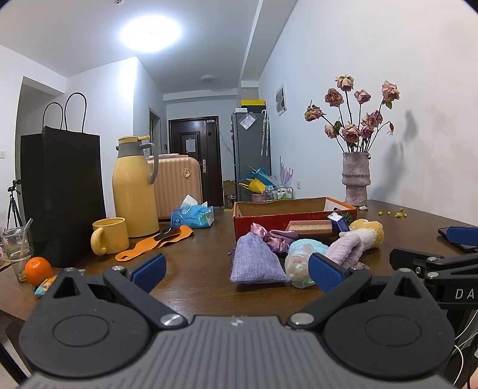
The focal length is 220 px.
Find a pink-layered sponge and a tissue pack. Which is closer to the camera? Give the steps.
Pink-layered sponge: pixel (309, 227), depth ≈ 46.6 cm
Tissue pack: pixel (193, 217), depth ≈ 70.8 cm
Compare the depths: 46.6 < 70.8
Answer: pink-layered sponge
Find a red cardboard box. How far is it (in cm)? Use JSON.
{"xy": [294, 216], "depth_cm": 53.0}
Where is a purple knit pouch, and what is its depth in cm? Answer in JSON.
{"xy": [255, 263], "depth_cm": 34.7}
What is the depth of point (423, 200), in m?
0.685
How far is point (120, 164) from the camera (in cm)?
60.2
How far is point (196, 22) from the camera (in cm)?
199.1
